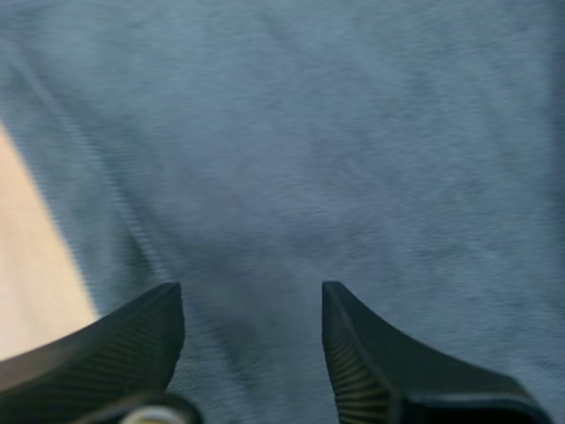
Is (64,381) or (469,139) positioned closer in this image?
(64,381)

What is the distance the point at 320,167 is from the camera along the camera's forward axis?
17.8 cm

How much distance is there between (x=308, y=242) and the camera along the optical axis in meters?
0.171

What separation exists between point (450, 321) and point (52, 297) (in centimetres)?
19.2

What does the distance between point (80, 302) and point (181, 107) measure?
0.342 feet

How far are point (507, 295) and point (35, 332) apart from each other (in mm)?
230

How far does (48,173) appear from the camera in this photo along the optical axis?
161 millimetres

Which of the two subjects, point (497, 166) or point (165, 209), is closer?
point (165, 209)

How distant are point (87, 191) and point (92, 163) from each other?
0.53 inches

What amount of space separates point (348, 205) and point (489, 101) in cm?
10.5

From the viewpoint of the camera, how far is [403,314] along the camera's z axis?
17.1 centimetres

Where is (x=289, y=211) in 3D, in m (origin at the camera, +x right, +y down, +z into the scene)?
(0.000, 0.001, 0.172)

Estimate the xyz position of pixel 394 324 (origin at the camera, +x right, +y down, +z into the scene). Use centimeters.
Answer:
(5.3, 5.7, 17.0)

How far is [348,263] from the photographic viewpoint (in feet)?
0.564

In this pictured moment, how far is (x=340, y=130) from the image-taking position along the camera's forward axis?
0.182 meters

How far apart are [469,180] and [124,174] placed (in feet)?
0.585

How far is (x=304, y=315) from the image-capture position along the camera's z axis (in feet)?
0.540

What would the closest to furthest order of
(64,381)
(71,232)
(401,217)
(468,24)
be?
(64,381) → (71,232) → (401,217) → (468,24)

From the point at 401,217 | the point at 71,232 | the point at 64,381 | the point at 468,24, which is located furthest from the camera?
the point at 468,24

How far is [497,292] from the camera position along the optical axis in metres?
0.179

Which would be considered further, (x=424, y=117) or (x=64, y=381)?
(x=424, y=117)

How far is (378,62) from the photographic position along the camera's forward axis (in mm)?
191

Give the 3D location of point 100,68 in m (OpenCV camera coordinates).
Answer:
(-0.095, -0.071, 0.171)
